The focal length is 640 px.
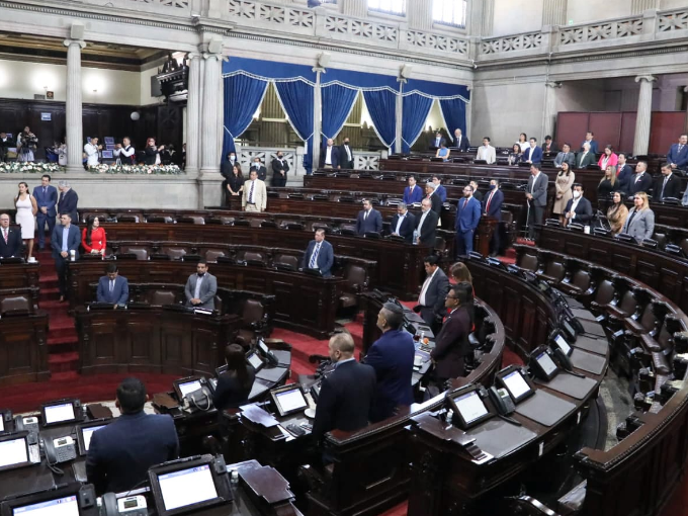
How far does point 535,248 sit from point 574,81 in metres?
12.0

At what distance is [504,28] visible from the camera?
68.3ft

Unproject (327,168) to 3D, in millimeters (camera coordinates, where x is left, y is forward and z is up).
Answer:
(454, 17532, 2464)

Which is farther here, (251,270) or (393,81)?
(393,81)

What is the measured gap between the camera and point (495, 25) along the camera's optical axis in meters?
21.1

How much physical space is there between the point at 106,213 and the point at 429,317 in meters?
7.97

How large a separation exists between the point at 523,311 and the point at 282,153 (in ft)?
35.5

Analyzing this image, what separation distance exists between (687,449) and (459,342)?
5.95ft

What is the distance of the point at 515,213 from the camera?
12625 mm

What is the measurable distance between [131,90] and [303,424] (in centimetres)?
1775

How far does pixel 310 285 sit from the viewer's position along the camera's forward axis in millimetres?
8992

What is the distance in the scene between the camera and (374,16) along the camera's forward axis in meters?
19.2

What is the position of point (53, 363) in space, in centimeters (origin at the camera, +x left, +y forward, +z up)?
(361, 809, -131)

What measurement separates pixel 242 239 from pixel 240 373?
22.1 feet

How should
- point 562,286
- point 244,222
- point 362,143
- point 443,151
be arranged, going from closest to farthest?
point 562,286 → point 244,222 → point 443,151 → point 362,143

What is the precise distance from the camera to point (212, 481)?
290 cm

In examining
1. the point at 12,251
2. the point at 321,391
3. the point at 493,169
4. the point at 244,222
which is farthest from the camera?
the point at 493,169

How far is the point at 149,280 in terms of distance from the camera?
9587 millimetres

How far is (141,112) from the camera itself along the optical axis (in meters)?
19.9

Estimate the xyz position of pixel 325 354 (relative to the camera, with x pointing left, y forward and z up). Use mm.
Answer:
(240, 8286, -1253)

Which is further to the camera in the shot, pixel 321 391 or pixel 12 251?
pixel 12 251

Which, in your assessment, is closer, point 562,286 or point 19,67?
point 562,286

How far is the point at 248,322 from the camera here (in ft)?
27.4
